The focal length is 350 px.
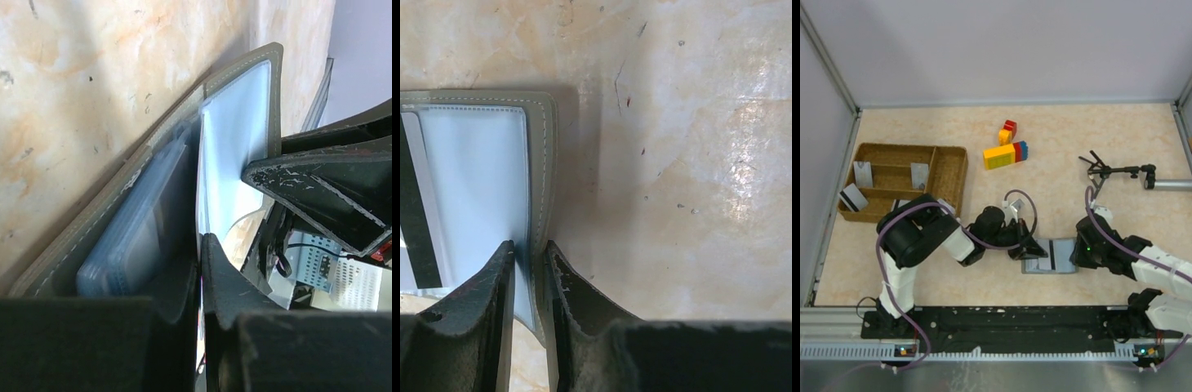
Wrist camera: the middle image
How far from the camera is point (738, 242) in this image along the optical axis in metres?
0.141

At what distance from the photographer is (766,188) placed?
0.133m

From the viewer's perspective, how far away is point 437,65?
131mm

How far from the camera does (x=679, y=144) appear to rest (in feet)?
0.429

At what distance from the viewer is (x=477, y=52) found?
0.420ft

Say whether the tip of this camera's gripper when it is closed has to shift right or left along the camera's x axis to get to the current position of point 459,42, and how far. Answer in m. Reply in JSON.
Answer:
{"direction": "left", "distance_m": 0.024}

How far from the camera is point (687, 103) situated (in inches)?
4.95

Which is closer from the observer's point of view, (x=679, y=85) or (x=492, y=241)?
(x=679, y=85)

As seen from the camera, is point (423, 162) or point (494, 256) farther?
point (423, 162)

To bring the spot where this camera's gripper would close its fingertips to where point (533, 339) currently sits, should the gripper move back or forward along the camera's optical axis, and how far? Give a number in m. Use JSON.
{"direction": "forward", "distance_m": 0.029}

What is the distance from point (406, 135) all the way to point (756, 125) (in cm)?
13.2

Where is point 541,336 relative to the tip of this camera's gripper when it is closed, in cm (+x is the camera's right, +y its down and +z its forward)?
(0.2, 4.3, 1.5)

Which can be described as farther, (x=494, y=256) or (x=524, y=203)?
(x=524, y=203)

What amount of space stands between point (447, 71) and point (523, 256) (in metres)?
0.081

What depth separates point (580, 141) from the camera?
0.135m

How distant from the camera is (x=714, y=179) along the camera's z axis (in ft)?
0.439

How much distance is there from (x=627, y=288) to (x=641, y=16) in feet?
0.344

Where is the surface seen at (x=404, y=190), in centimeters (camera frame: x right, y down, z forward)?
(-8.5, -0.3, 14.6)

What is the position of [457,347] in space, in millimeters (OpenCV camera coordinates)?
(-17, 18, 41)

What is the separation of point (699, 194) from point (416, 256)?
0.422 feet

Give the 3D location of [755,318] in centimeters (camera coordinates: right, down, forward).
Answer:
(6.3, 4.9, 15.1)

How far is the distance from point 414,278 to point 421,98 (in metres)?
0.088

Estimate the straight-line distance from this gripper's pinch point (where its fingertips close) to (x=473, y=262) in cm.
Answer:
3.5

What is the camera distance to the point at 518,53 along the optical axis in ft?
0.415

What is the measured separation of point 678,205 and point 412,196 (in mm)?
113
